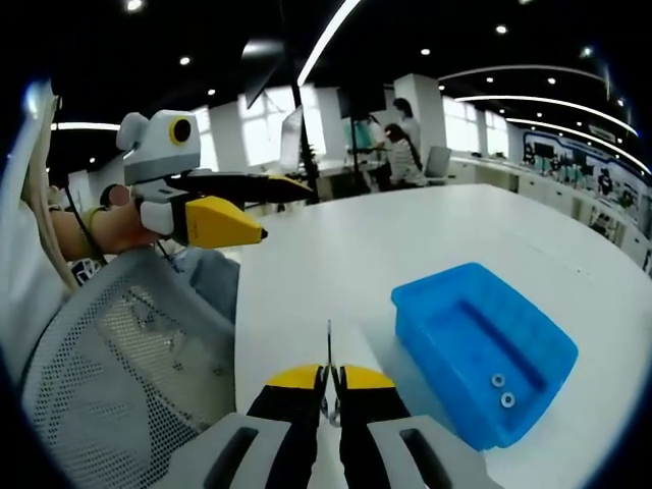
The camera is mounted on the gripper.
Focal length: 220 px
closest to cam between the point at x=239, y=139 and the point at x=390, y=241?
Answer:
The point at x=390, y=241.
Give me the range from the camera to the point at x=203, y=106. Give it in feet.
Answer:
Roughly 9.3 ft.
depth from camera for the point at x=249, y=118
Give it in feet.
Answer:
Roughly 10.7 ft.
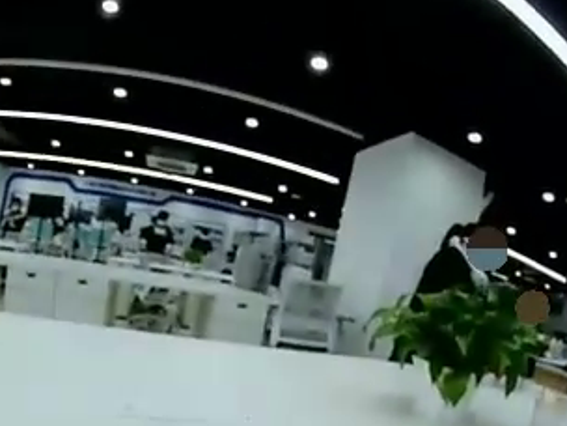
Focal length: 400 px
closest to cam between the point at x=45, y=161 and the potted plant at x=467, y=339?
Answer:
The potted plant at x=467, y=339.
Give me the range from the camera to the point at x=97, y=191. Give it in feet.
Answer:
Roughly 17.5 ft.
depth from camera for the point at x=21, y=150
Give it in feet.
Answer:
Roughly 17.3 ft.
